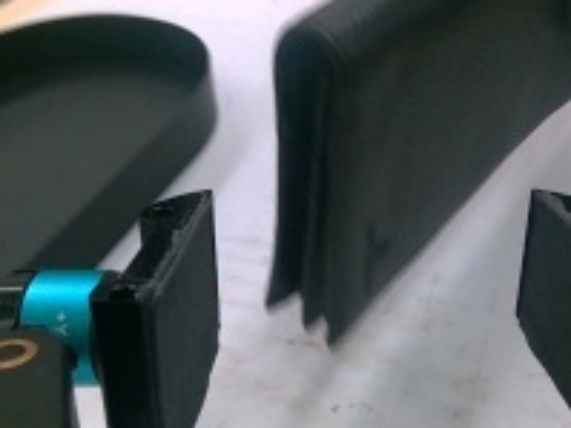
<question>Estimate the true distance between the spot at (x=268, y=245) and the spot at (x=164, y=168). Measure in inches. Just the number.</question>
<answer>2.5</answer>
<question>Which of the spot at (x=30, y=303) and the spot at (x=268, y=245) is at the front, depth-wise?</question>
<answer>spot at (x=30, y=303)</answer>
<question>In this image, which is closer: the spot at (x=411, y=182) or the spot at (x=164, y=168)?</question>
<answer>spot at (x=411, y=182)</answer>
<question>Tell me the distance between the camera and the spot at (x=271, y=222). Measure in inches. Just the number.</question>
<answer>10.7</answer>
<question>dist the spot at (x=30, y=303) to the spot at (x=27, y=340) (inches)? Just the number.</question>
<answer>0.5</answer>
